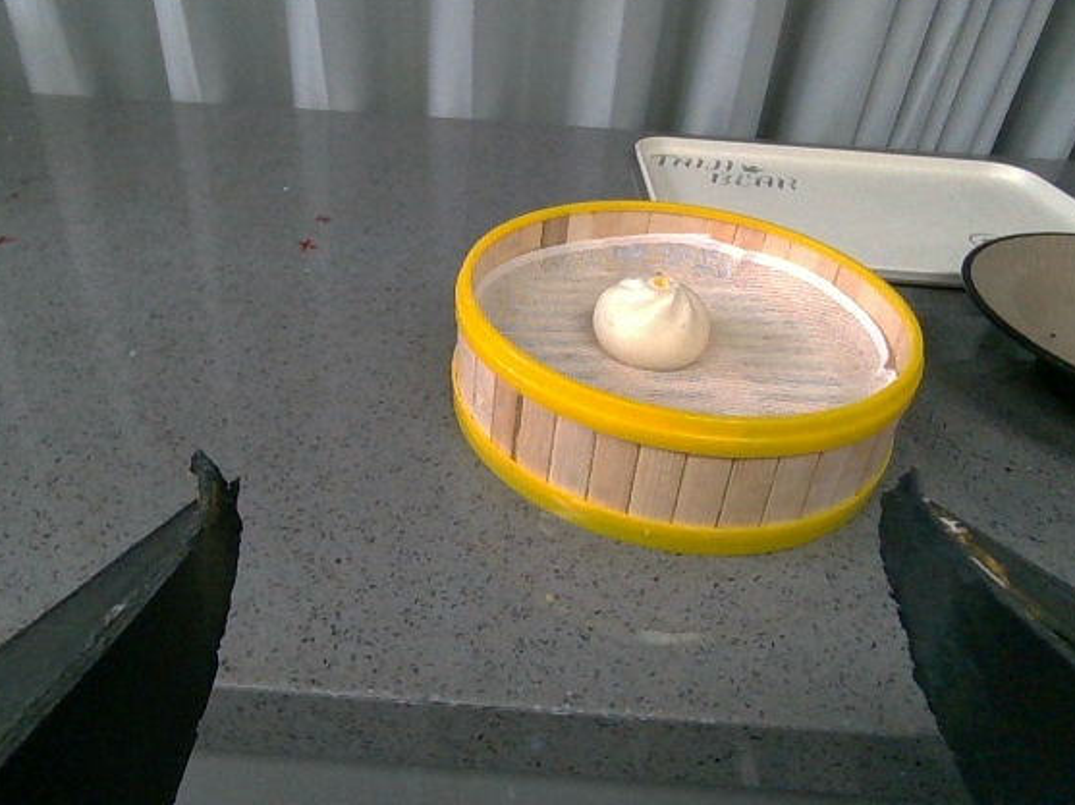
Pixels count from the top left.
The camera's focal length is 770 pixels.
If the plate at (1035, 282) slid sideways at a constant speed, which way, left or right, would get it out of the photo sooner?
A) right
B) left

A) right

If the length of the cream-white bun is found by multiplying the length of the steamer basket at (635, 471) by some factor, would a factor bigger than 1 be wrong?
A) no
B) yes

B) yes

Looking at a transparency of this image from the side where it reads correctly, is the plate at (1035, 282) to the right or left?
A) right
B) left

A) right

